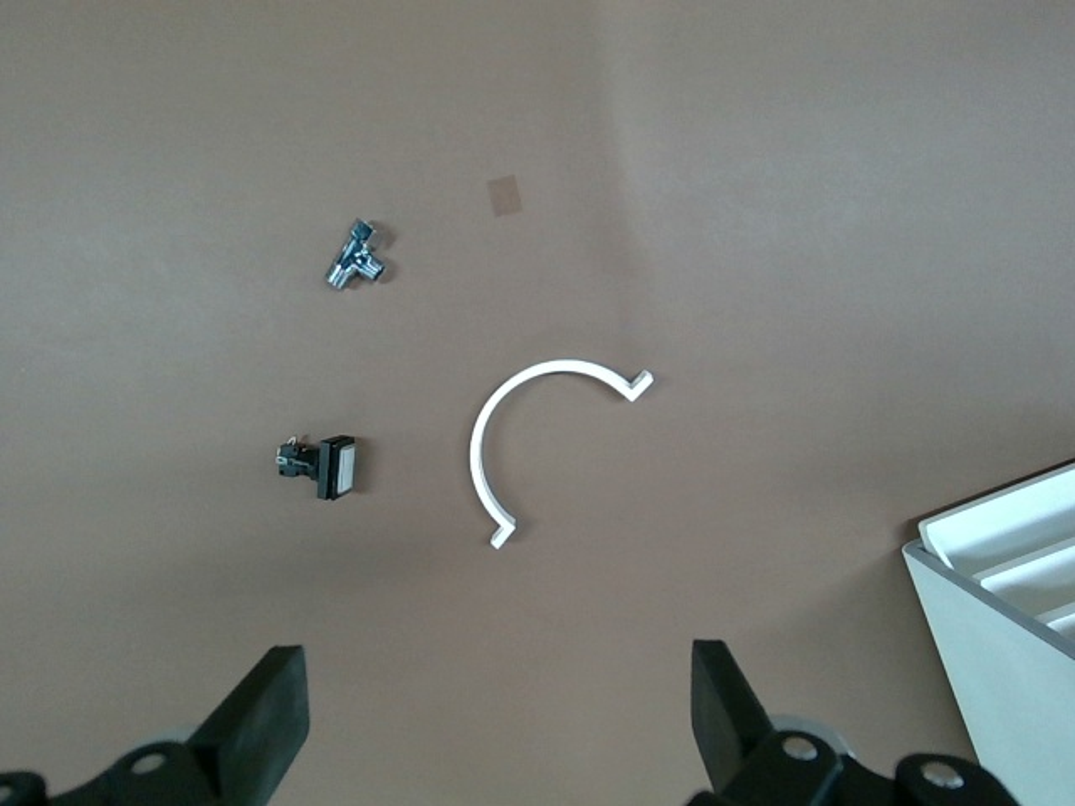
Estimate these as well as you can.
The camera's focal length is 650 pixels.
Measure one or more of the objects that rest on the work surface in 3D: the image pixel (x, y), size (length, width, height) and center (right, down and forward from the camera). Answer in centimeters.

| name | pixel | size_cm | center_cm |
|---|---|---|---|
| black electrical connector | [331, 462] | [6.5, 4.8, 3.1] | [-18.8, 5.2, 55.3] |
| white curved plastic part | [630, 390] | [19.6, 9.0, 1.9] | [-0.1, 2.2, 55.4] |

